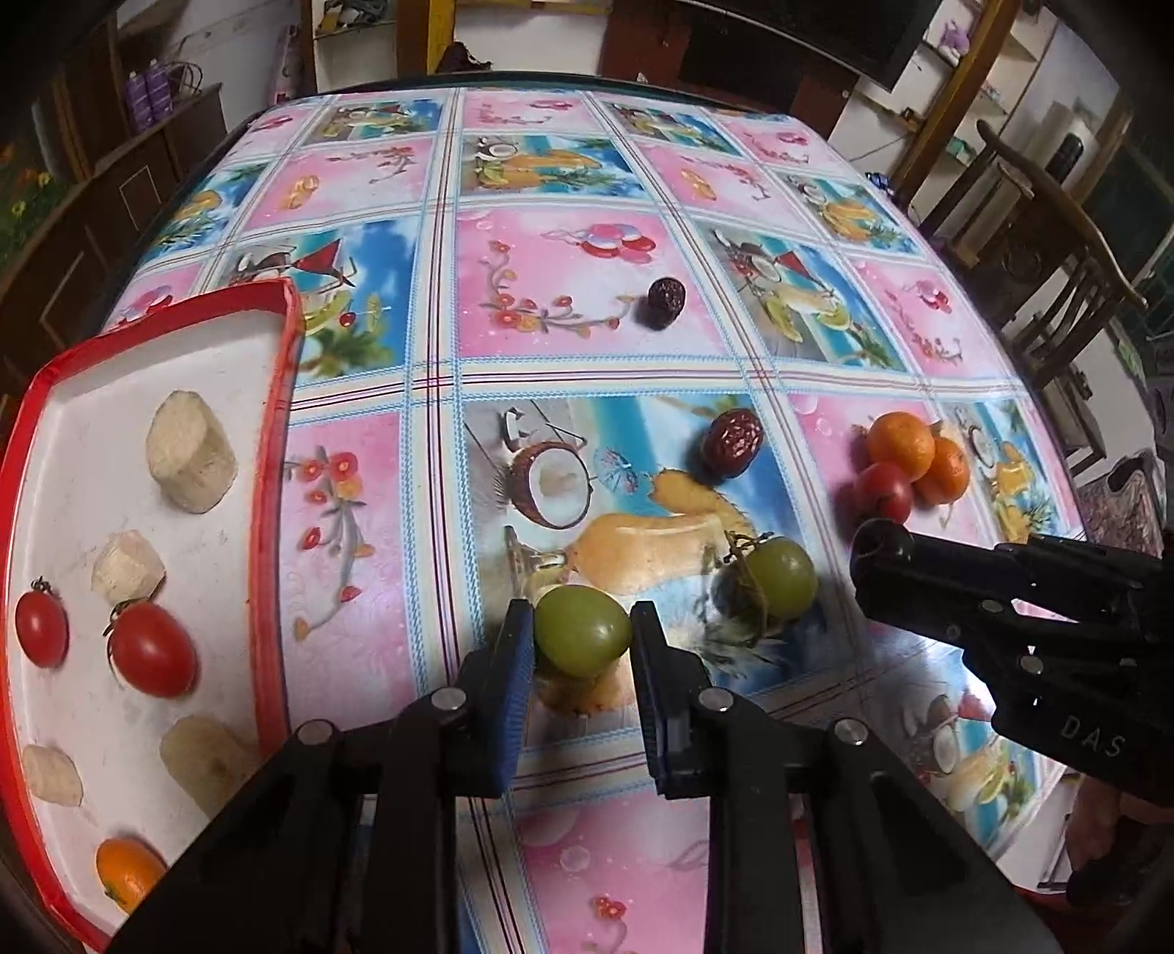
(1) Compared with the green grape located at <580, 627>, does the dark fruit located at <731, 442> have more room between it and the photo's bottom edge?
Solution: yes
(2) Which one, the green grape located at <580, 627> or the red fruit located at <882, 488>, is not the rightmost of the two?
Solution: the green grape
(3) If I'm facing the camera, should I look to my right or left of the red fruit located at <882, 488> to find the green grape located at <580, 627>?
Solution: right
